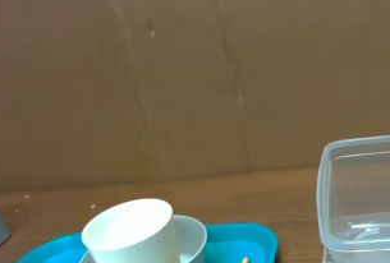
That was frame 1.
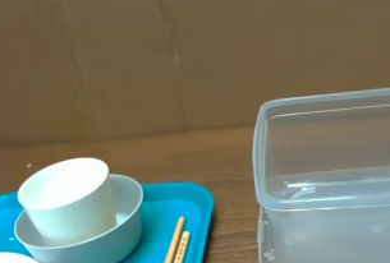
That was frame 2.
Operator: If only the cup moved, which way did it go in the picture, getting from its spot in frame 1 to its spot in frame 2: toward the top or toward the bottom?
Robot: toward the top
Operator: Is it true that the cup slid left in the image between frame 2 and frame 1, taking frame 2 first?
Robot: no
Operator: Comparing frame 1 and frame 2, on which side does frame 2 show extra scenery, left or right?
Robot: right
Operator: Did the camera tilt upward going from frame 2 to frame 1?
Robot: yes
